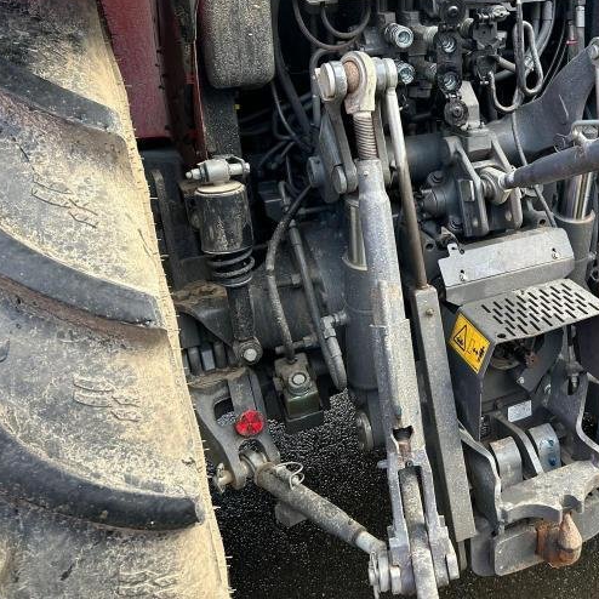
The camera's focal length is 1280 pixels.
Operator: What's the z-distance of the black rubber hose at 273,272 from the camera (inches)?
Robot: Around 125.3 in.
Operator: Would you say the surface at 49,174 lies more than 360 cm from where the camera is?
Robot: No.
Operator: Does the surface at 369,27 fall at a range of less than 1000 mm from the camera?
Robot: No.
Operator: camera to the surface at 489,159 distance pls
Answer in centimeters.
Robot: Around 318.1 cm.
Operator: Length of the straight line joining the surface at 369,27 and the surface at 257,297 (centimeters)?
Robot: Around 72.9 cm.
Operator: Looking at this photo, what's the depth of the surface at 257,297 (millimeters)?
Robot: Around 3196 mm.
